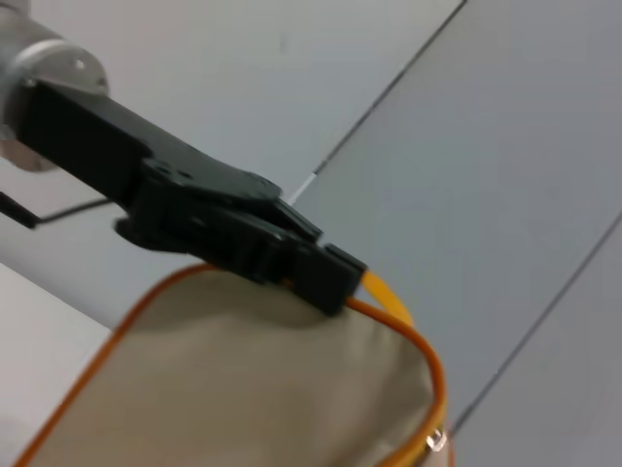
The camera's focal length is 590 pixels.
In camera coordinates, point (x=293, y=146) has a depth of 805 mm.
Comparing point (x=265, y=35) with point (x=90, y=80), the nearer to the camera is point (x=90, y=80).
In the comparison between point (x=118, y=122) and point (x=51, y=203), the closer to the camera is point (x=118, y=122).
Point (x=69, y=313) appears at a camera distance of 697 mm.
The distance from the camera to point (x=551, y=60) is 687 mm.
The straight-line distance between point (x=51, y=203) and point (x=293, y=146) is 312 mm.
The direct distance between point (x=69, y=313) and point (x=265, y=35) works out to 410 mm.
